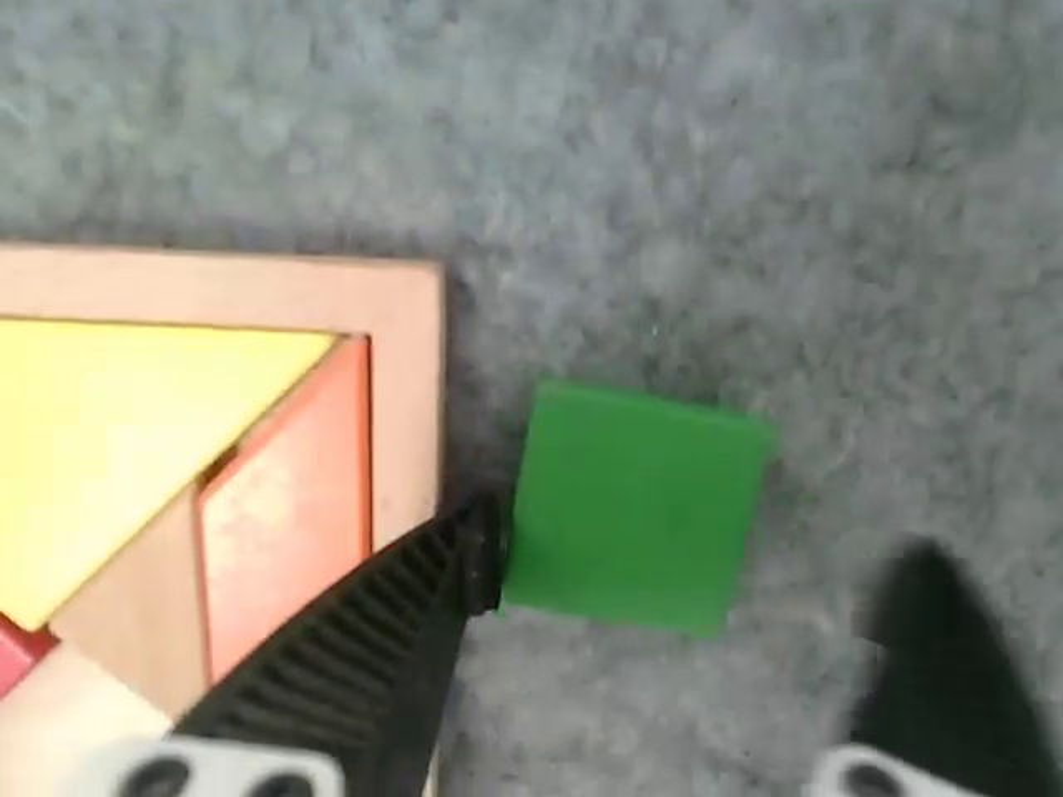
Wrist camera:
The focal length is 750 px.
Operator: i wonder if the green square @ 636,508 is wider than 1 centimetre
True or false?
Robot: True
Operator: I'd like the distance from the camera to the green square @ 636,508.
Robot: 11.8 centimetres
